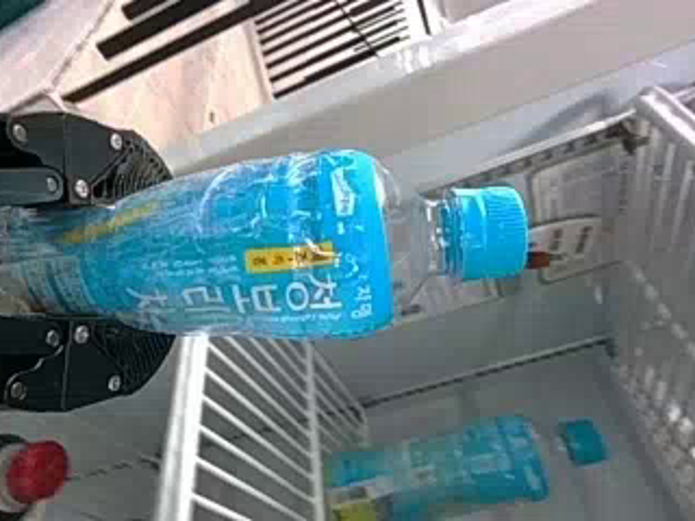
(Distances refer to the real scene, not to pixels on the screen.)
How far is point (98, 51) located from point (411, 66)?
~131.0 cm

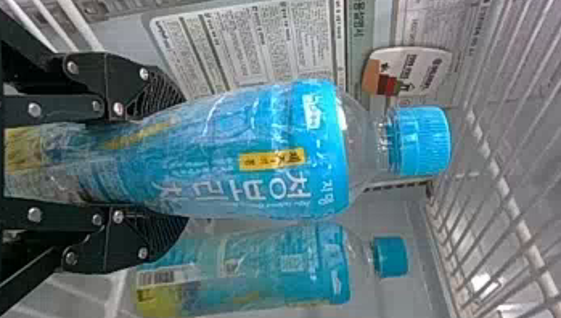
How far is point (204, 138) located from point (471, 79)?
~24.8 cm

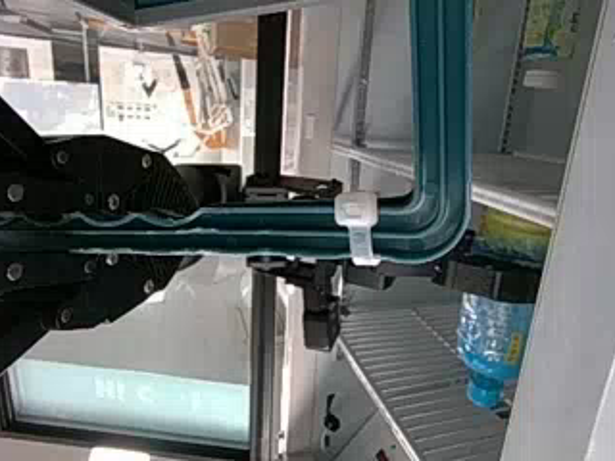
How far is point (362, 179) located from point (129, 135)?
~38.2 cm

